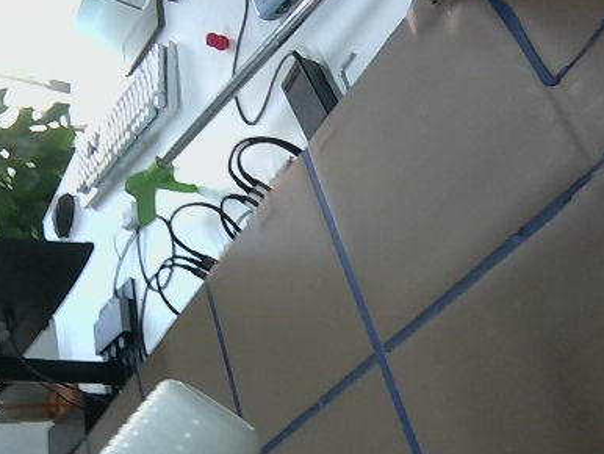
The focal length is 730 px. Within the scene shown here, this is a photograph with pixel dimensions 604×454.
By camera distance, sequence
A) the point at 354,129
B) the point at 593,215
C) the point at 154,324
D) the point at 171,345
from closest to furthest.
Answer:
the point at 593,215 → the point at 354,129 → the point at 171,345 → the point at 154,324

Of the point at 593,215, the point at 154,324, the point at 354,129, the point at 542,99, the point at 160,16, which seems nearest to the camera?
the point at 593,215

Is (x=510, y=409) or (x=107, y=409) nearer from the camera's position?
(x=510, y=409)

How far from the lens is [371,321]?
64.4cm

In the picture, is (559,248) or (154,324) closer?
(559,248)

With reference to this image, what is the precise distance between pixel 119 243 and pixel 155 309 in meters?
0.23

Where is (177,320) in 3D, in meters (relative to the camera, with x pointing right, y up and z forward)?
(-0.165, -0.123, 0.953)

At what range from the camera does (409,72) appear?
25.23 inches

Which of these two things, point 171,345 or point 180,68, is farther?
point 180,68

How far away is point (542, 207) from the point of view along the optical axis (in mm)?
514

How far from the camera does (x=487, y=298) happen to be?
0.54m

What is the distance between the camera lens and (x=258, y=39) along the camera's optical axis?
1005 mm

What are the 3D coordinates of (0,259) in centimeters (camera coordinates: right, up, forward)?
(-42.9, -4.5, 101.9)

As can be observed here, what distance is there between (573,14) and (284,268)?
0.37 m

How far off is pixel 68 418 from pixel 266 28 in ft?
2.60

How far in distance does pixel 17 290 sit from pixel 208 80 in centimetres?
43.3

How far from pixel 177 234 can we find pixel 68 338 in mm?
549

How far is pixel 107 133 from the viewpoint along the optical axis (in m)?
1.38

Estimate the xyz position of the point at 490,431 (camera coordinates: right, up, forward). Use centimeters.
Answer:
(13.6, -14.8, 52.3)

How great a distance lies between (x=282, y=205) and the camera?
30.64 inches

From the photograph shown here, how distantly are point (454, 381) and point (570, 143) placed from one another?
7.59 inches

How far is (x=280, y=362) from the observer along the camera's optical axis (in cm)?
74.9

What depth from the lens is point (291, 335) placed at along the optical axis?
29.09 inches
